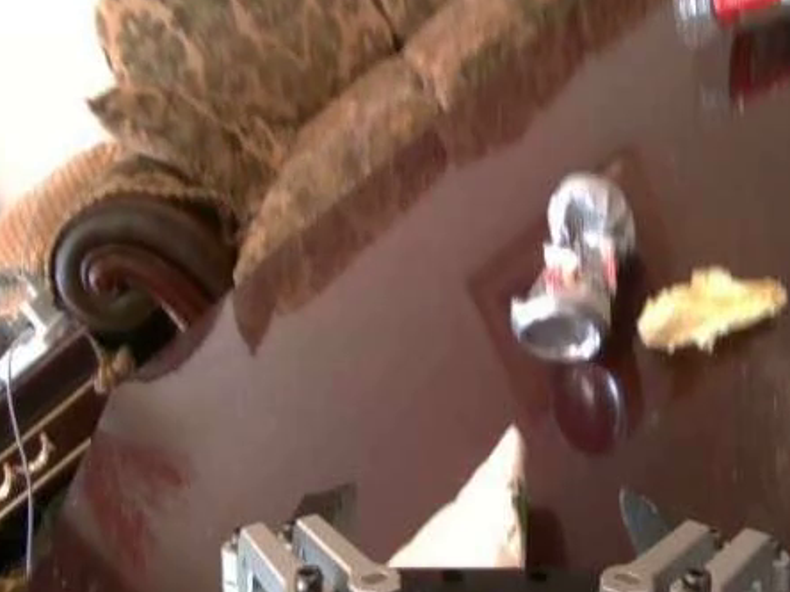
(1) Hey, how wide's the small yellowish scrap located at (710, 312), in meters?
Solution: About 0.038 meters across.
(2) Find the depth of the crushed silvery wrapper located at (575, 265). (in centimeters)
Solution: Maybe 34.3 centimeters.
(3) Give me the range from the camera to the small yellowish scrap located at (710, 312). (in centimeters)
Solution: 30.4 centimeters.
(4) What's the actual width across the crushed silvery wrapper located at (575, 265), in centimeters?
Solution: Best guess: 4.6 centimeters.
